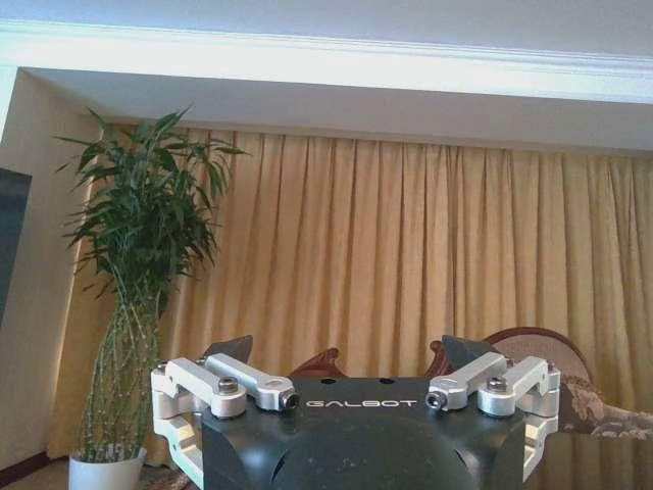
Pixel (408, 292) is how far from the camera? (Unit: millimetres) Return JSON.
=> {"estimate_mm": 2669}
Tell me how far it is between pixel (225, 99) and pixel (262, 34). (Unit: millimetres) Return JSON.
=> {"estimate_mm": 441}
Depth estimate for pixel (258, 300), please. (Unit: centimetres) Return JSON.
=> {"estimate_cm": 269.7}
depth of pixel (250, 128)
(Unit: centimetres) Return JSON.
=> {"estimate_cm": 280.5}
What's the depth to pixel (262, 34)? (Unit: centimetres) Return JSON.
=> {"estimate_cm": 212.2}
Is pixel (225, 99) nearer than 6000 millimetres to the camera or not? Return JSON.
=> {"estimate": true}
